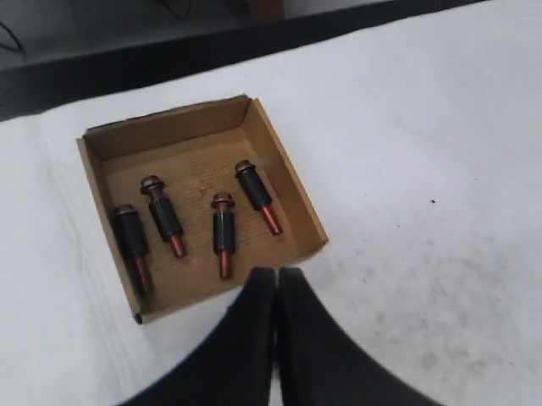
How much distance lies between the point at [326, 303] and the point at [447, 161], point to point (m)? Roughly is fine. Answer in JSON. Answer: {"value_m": 0.23}
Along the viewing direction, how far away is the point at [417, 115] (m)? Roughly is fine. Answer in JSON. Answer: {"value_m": 0.50}
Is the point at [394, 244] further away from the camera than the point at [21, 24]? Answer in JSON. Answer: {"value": false}
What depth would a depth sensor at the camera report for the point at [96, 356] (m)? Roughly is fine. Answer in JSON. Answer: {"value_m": 0.32}
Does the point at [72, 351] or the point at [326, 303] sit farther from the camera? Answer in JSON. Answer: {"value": "point at [326, 303]"}
